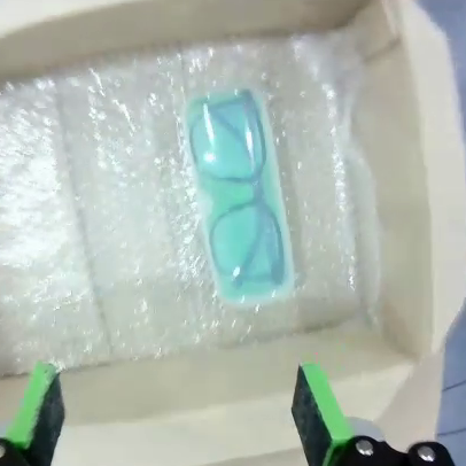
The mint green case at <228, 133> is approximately 5.6 centimeters in width.
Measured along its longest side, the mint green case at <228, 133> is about 15.2 centimeters.
